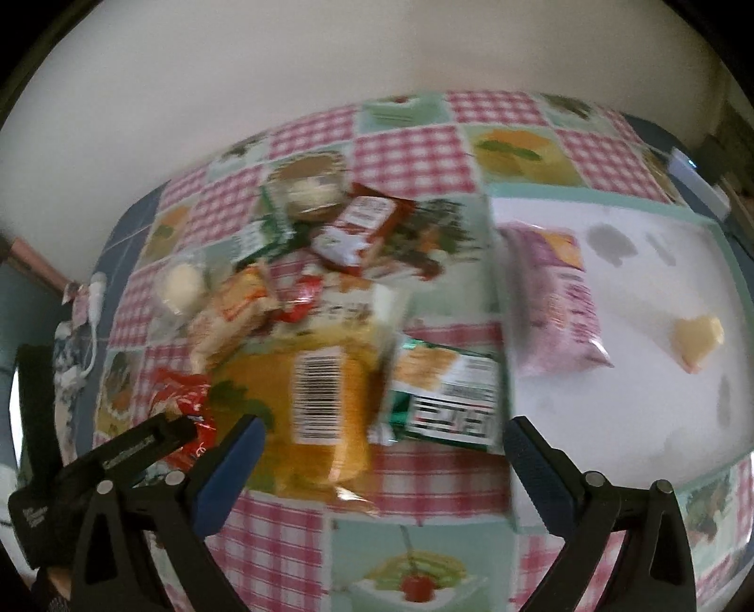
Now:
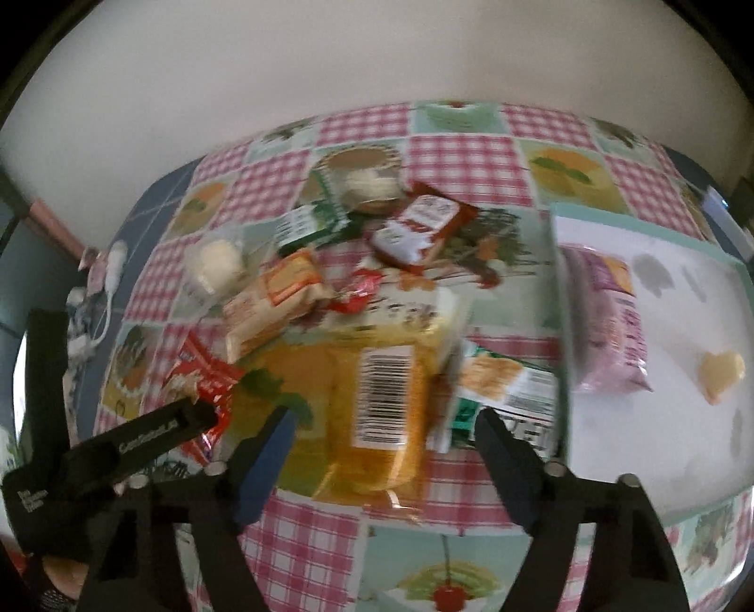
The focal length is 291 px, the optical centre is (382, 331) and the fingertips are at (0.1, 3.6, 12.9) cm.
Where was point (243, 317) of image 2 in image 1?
[204, 334]
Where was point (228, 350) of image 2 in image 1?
[195, 366]
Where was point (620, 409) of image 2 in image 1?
[577, 389]
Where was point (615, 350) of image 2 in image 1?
[558, 328]
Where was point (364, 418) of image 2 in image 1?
[303, 416]
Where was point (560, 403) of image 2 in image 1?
[501, 388]
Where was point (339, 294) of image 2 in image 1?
[283, 305]
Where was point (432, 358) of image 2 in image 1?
[369, 355]
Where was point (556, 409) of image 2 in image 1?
[497, 394]
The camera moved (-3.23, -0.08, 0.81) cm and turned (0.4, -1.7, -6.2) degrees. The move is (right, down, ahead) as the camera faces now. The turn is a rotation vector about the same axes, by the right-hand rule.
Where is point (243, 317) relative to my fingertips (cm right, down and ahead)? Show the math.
In image 1: (204, 334)
Lens distortion: too large to triangulate
Estimated depth ≈ 18.3 cm
Right of the camera ≈ -9.5 cm
Down from the camera ≈ -1.0 cm
From the fingertips = (right, down, depth) − fingertips = (-9.5, -1.0, 18.3) − (0.1, 3.6, 12.9) = (-9.6, -4.6, 5.4) cm
Between the fingers? no
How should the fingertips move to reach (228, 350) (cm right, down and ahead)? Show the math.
In image 1: (195, 366)
Lens distortion: too large to triangulate
Estimated depth ≈ 18.3 cm
Right of the camera ≈ -10.7 cm
Down from the camera ≈ 1.3 cm
From the fingertips = (right, down, depth) − fingertips = (-10.7, 1.3, 18.3) − (0.1, 3.6, 12.9) = (-10.8, -2.3, 5.4) cm
Between the fingers? no
